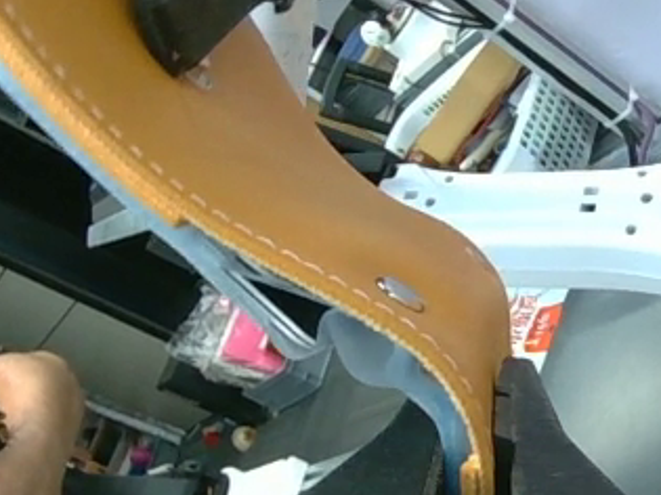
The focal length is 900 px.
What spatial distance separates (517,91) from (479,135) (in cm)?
6.1

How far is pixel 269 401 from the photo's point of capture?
12.477 feet

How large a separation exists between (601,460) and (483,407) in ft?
1.830

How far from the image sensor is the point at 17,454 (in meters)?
1.019

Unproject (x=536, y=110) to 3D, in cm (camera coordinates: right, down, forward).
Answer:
(18.3, -12.2, 78.5)

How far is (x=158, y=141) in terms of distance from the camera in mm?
122

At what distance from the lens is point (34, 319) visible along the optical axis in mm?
4245

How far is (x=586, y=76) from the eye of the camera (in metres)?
0.765

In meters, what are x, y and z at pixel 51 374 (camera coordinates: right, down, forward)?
(-0.305, 0.145, 1.107)

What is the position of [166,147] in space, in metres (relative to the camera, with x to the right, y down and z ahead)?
(-0.020, -0.013, 0.122)

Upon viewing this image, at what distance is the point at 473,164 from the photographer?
3.030 ft

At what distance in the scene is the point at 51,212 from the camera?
433.7 cm

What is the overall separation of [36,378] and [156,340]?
3.195 m

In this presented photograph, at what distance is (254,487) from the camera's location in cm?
101.9

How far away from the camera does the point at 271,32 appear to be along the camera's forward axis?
0.351 m

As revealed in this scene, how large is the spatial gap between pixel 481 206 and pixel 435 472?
1.251 feet
